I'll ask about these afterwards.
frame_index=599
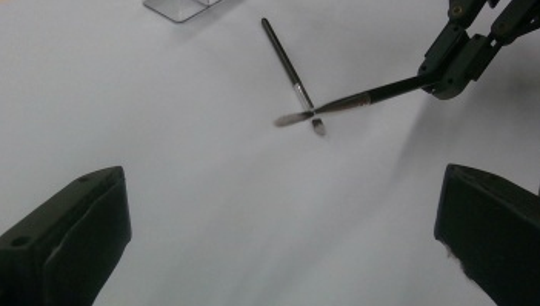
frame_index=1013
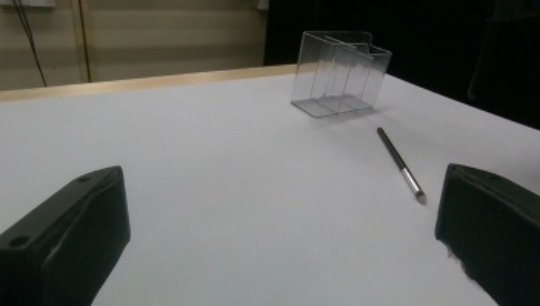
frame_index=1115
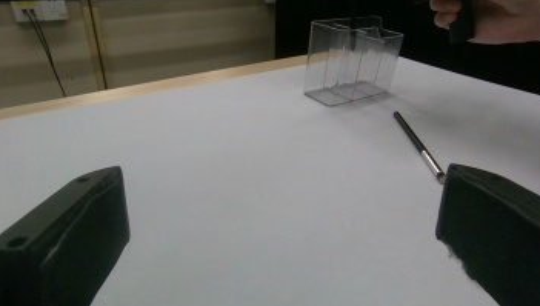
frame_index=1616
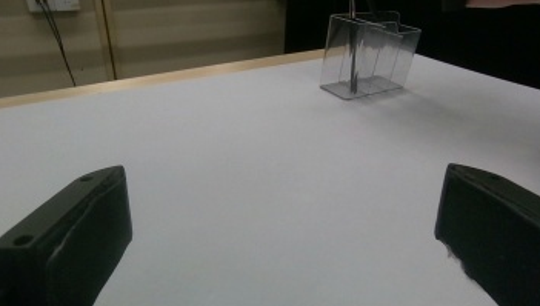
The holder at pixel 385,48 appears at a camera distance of 45.2 cm.
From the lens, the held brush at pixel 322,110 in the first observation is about 27.0 cm away.
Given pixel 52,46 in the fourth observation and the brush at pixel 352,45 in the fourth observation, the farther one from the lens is pixel 52,46 in the fourth observation.
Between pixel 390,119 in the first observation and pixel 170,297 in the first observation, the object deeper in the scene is pixel 390,119 in the first observation.
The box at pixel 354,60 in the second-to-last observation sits 44.1 cm from the camera.
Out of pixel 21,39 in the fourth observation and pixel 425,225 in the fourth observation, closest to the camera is pixel 425,225 in the fourth observation.
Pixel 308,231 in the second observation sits 26.5 cm from the camera.
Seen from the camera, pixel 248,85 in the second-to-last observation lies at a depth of 50.9 cm.
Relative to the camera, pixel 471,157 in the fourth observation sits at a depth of 36.0 cm.
